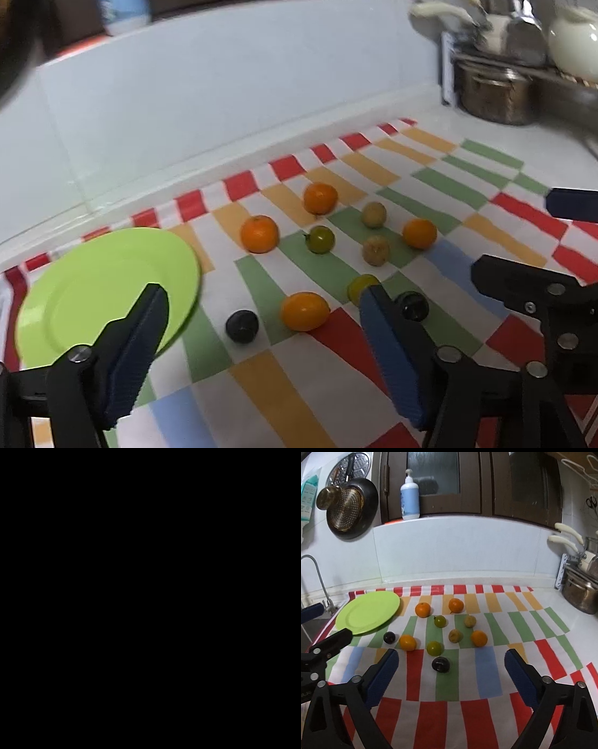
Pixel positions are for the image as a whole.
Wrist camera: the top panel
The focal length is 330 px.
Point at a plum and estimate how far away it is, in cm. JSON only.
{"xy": [242, 326], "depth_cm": 24.3}
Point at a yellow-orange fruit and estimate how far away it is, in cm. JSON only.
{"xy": [304, 311], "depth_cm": 24.0}
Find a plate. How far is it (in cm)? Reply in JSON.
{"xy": [91, 285], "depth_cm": 32.8}
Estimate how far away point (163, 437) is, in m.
0.184
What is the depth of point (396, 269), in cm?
28.5
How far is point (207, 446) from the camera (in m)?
0.176
